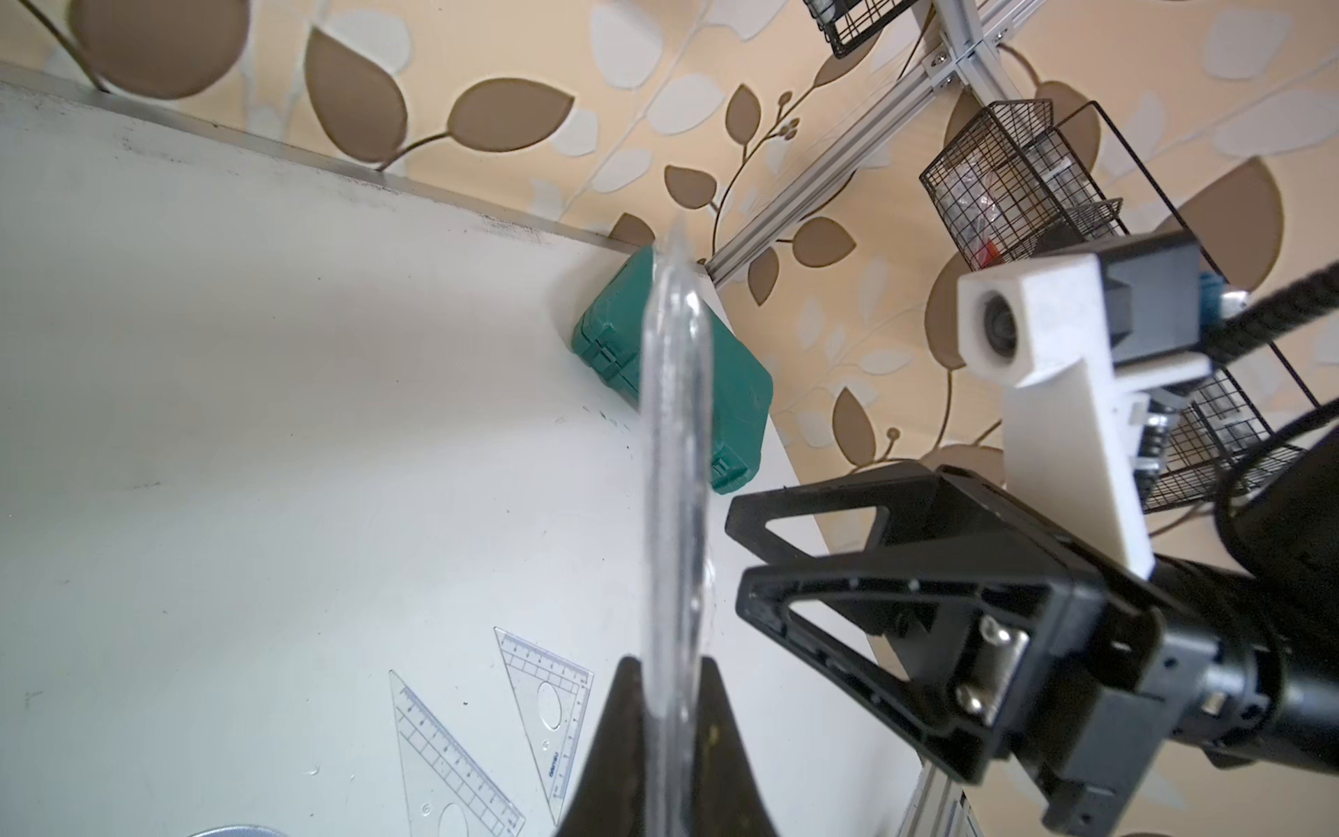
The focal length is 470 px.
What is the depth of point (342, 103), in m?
0.368
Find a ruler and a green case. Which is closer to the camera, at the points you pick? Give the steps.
Ruler: pixel (537, 667), depth ~ 32.1 cm
Green case: pixel (607, 335), depth ~ 44.7 cm
Depths: 32.1 < 44.7
Closer to the camera: ruler
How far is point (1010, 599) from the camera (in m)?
0.145
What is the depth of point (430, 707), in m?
0.271
